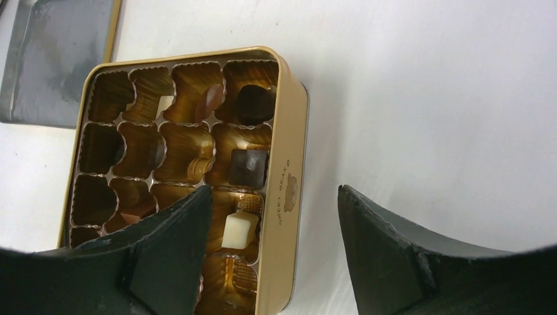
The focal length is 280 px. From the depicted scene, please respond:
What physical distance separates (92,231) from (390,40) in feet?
0.91

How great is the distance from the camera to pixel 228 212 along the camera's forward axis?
0.707ft

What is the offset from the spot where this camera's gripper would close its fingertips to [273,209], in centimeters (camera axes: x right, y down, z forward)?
(-0.1, 1.4, 2.3)

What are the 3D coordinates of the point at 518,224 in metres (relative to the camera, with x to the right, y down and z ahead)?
(0.145, 0.039, 0.169)

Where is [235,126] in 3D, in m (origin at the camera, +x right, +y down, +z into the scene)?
(-0.029, -0.022, 0.196)

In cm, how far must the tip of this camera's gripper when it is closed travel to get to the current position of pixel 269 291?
6.6

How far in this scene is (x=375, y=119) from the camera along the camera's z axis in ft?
0.68

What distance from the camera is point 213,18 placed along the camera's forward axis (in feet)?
0.90

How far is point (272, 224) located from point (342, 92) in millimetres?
116

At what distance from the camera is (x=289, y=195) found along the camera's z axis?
196 mm

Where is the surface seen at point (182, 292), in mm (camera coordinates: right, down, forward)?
(-34, 47, 100)

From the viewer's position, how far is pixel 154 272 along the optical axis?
0.08 metres

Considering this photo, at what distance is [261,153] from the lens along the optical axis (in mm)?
206

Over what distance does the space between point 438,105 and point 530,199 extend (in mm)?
78

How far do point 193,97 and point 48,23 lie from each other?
0.970ft

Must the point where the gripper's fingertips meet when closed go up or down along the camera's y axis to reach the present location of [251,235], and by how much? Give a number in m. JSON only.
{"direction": "down", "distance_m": 0.036}

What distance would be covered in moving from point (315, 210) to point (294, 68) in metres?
0.12

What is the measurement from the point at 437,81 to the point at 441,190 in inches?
2.96

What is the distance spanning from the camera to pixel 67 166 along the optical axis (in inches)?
12.74

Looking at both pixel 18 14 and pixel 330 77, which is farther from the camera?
pixel 18 14

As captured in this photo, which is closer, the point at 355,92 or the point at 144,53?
the point at 355,92

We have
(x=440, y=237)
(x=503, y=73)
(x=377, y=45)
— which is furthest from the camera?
(x=377, y=45)

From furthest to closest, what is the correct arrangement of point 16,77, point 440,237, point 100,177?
point 16,77 → point 100,177 → point 440,237

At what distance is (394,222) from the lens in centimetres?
9.3

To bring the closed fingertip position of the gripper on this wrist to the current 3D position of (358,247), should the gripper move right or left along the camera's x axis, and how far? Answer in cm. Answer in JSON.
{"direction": "right", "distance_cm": 3.3}

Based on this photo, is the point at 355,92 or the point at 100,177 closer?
the point at 355,92

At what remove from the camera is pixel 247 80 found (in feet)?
0.69
